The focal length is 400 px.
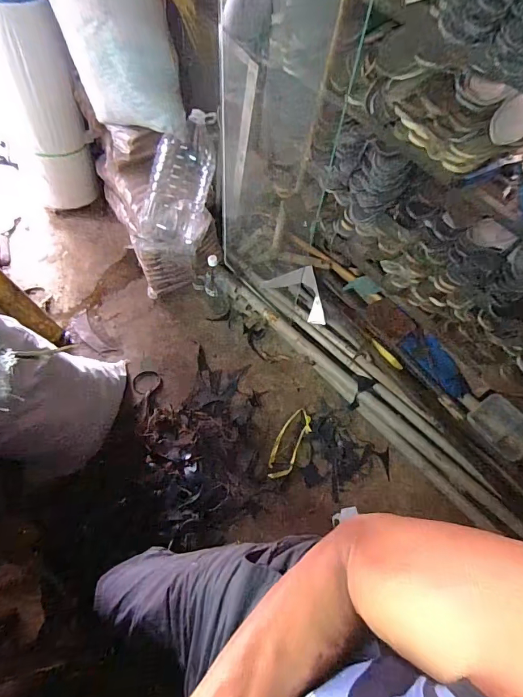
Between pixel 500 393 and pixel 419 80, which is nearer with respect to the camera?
pixel 419 80

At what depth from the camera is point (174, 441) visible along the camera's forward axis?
1.297 metres

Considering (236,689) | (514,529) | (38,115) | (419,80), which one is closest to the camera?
(236,689)

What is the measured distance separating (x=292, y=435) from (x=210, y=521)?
370mm

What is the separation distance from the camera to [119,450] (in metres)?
1.312

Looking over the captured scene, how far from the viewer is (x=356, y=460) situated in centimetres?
130.4

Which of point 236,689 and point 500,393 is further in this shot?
point 500,393

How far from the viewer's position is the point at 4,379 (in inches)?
29.63

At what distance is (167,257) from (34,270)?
65.8 cm

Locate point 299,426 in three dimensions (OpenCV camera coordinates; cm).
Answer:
(13.0, 26.6, 134.8)

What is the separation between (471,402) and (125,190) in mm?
1448

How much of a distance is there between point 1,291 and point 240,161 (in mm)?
833

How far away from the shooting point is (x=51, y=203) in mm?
1920

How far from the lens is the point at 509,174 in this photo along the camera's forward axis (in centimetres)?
89.0

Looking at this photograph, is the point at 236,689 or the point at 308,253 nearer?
the point at 236,689

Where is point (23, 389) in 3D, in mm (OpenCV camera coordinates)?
(-561, 96, 940)

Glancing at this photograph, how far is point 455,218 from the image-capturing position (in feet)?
3.235

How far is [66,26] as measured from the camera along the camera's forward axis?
1179 mm

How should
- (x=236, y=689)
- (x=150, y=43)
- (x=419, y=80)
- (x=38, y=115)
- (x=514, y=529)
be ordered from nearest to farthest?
(x=236, y=689) → (x=419, y=80) → (x=514, y=529) → (x=150, y=43) → (x=38, y=115)

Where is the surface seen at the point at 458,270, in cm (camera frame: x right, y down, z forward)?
(50.6, -20.1, 102.5)

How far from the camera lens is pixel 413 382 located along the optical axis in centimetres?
128.4

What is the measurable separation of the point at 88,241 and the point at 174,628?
154.8 cm

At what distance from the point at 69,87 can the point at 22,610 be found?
1677 mm
